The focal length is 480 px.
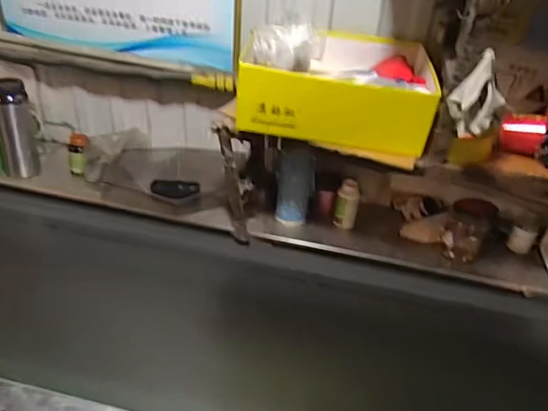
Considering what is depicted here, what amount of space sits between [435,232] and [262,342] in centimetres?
45.1

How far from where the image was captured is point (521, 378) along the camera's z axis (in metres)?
0.920

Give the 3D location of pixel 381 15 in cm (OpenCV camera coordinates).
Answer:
(21.5, -38.1, 96.7)

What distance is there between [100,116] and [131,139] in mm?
160

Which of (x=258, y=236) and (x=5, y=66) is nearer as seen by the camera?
(x=258, y=236)

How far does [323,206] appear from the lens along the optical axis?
1115mm

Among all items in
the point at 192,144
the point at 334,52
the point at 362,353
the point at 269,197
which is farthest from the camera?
the point at 192,144

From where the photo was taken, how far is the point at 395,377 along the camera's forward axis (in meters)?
0.749

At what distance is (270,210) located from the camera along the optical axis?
44.19 inches

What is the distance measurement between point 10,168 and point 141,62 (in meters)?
0.403

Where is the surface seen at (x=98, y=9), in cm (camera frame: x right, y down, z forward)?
(-39.9, -44.7, 110.0)

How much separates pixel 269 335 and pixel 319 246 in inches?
10.26

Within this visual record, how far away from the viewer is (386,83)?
836 millimetres

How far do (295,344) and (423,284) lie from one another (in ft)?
1.081

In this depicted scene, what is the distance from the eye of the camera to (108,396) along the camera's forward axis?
31.65 inches

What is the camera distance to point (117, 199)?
1.114m

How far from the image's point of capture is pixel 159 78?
1.141 meters

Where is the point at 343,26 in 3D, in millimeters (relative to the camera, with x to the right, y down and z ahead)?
(144, -370, 999)

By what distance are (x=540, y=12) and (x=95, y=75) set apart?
97.2cm

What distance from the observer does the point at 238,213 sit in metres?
1.006

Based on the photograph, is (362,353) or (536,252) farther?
(536,252)

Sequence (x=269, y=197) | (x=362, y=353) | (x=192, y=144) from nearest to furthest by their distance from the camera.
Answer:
(x=362, y=353)
(x=269, y=197)
(x=192, y=144)

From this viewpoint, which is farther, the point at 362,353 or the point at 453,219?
the point at 453,219
